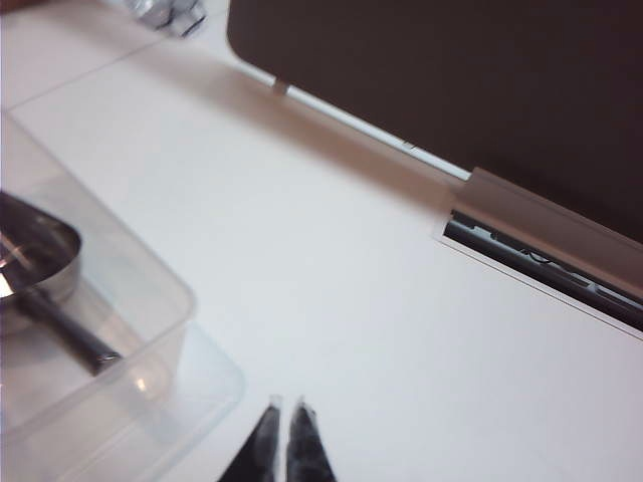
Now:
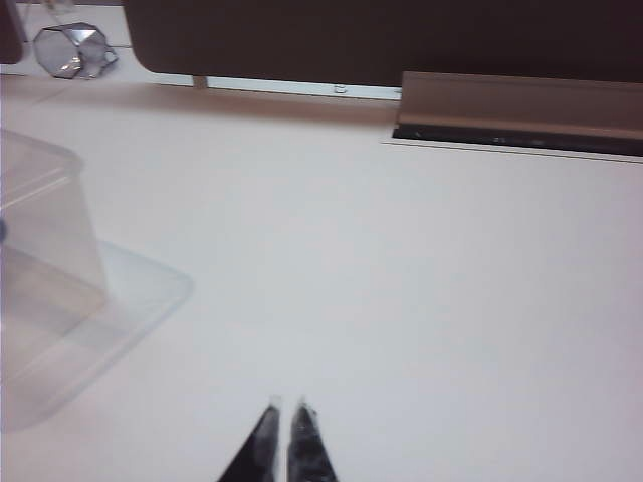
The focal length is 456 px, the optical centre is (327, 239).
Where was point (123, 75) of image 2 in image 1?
[205, 42]
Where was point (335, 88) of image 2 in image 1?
[404, 144]
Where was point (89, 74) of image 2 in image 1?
[174, 29]
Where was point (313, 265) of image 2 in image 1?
[348, 393]
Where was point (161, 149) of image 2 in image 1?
[233, 180]
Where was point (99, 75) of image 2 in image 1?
[183, 35]
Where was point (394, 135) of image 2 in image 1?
[445, 231]
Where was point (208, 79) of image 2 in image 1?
[290, 87]
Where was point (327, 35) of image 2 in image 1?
[420, 106]
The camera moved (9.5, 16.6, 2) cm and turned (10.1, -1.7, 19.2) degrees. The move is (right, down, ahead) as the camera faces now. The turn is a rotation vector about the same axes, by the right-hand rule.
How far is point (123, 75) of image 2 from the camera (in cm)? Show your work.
Match in image 1: (205, 42)
Lens distortion: small
Corrected for the turn = (205, 42) rotated by (-10.1, 1.7, -19.2) degrees = (183, 176)
Disparity in y = 176 - 75 = 101 px
Pixels from centre = 176 - 239 = -63 px
Depth = (focal length * move down - pixels from centre * move ahead) / disparity = (456 * 16.6 - (-63) * 2) / 101 = (7569.6 - (-126)) / 101 = 7695.6 / 101 = 76.2 cm
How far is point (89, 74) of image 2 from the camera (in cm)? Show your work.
Match in image 1: (174, 29)
Lens distortion: small
Corrected for the turn = (174, 29) rotated by (-10.1, 1.7, -19.2) degrees = (152, 175)
Disparity in y = 175 - 74 = 101 px
Pixels from centre = 175 - 239 = -64 px
Depth = (focal length * move down - pixels from centre * move ahead) / disparity = (456 * 16.6 - (-64) * 2) / 101 = (7569.6 - (-128)) / 101 = 7697.6 / 101 = 76.2 cm
